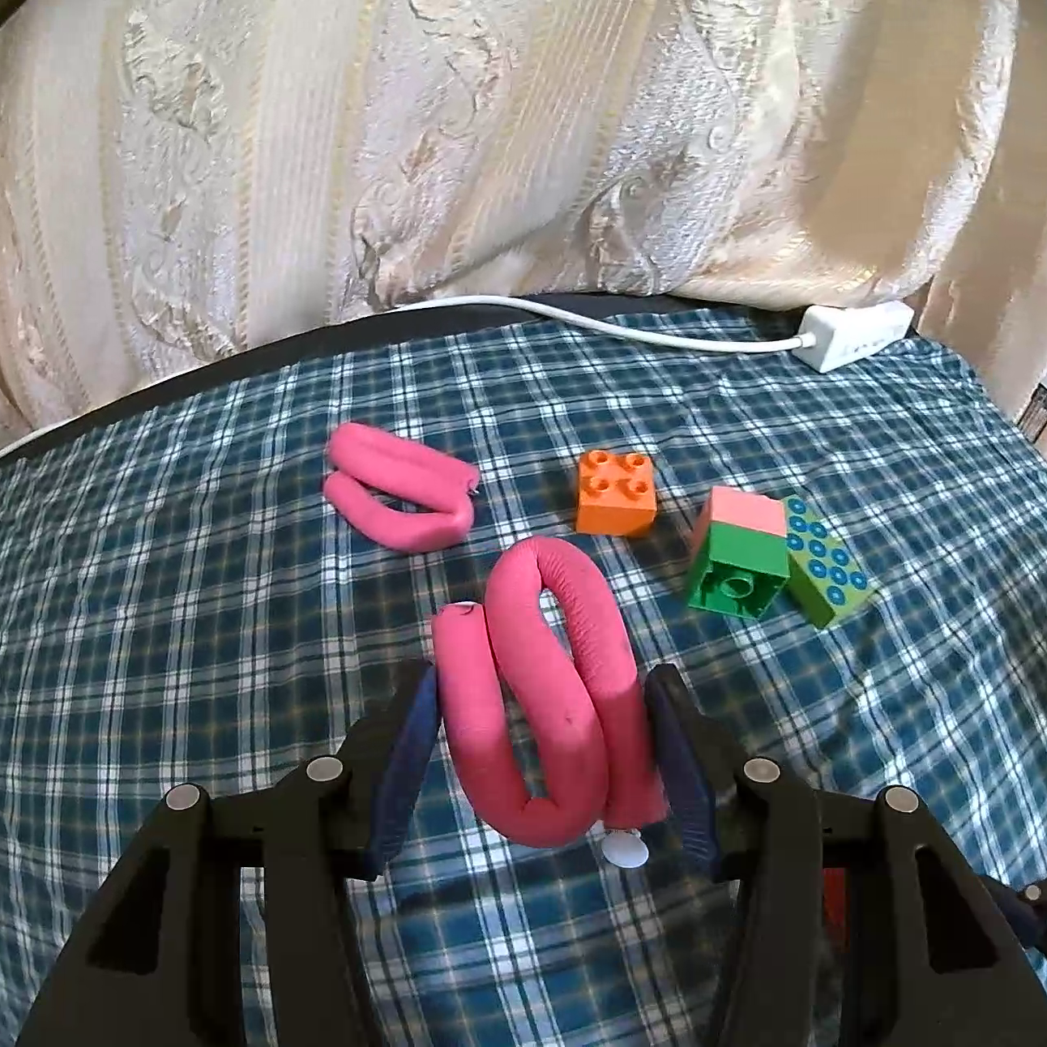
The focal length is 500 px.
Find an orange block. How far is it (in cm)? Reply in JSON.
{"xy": [617, 489], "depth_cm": 20.0}
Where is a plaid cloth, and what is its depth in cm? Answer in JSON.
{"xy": [154, 606], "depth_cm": 17.4}
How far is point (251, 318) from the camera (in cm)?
28.7
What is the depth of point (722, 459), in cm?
24.2
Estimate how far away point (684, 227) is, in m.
0.26
